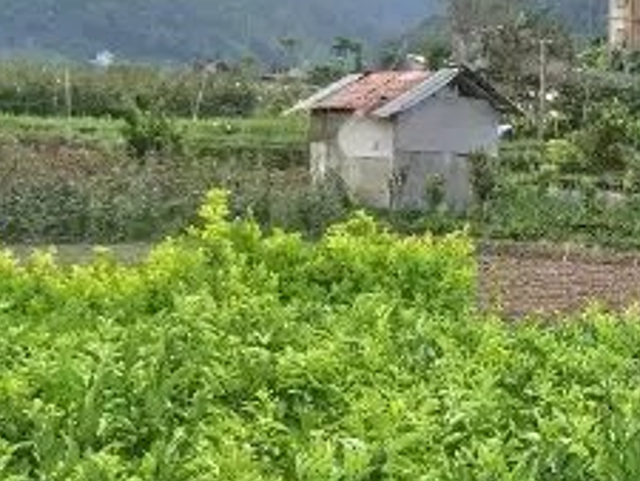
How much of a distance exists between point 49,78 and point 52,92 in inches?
65.0

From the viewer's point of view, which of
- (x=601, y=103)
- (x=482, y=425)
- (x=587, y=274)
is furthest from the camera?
(x=601, y=103)

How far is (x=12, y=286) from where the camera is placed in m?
8.27

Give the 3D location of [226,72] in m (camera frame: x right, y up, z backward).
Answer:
(-2.64, 4.82, -52.34)

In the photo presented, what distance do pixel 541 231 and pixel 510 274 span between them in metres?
4.31

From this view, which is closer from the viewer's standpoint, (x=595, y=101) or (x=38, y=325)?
(x=38, y=325)

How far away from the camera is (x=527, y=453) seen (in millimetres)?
4112

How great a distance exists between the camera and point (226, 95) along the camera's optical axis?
46754 mm

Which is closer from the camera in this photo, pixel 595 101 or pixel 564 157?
pixel 564 157

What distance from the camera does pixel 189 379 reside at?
5899 millimetres

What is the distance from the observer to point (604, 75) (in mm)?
51647

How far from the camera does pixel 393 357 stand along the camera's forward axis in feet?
21.3

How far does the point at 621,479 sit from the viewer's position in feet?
12.8

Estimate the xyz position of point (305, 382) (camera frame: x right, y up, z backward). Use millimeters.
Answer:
(-45, -472, -5926)

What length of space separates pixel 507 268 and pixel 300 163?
1269 cm

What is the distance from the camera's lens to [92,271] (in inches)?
354

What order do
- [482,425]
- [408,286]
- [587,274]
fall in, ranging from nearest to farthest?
[482,425], [408,286], [587,274]

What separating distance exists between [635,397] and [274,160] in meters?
26.0

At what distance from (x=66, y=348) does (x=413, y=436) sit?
2.00 m

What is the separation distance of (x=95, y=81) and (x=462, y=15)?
14.9 m

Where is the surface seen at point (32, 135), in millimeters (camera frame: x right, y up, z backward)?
(-4772, 1750, -30950)

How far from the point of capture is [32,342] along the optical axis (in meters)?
6.47

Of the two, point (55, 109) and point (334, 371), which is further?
point (55, 109)
